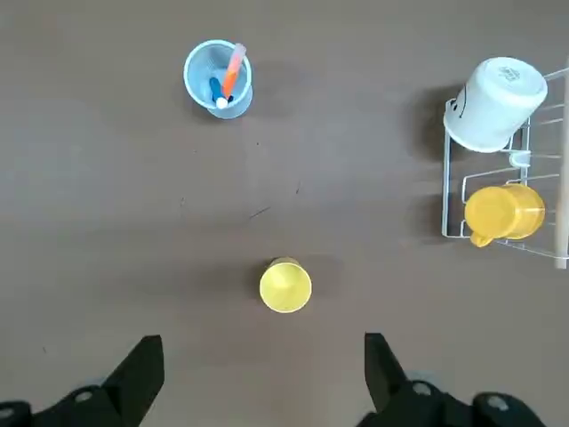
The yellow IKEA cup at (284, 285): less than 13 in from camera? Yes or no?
No.

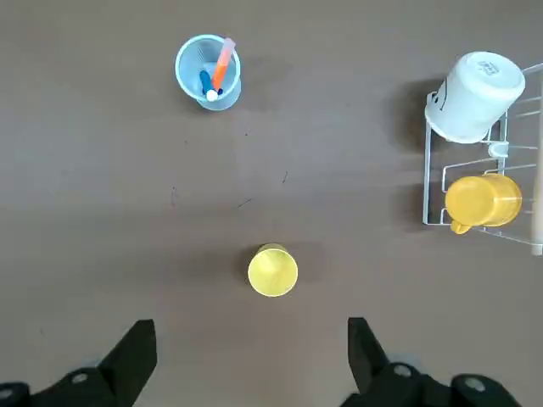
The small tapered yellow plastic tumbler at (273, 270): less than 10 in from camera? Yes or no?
No.

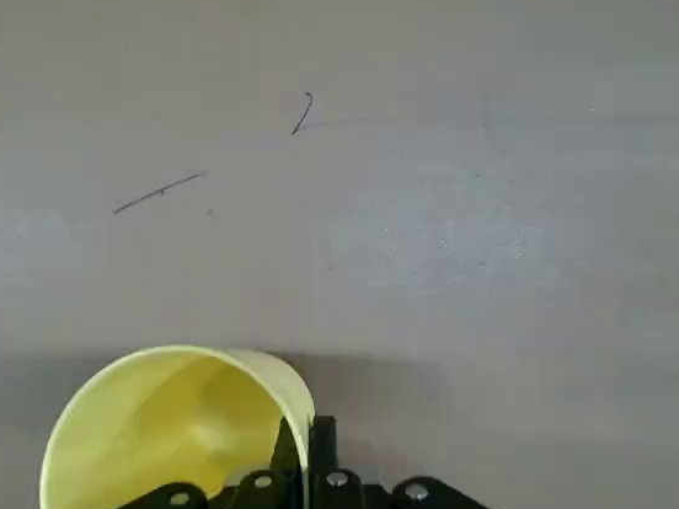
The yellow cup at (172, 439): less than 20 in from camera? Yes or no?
Yes.

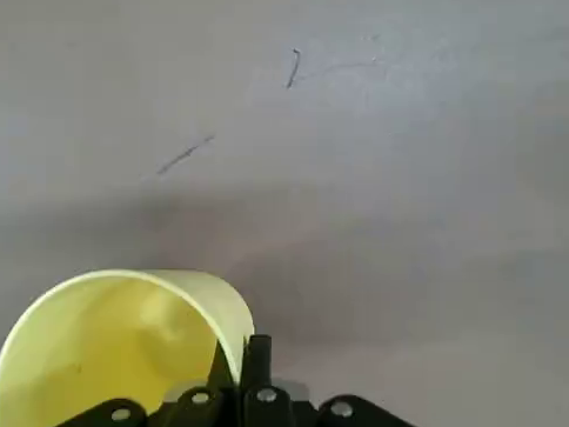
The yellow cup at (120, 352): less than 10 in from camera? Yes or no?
Yes.

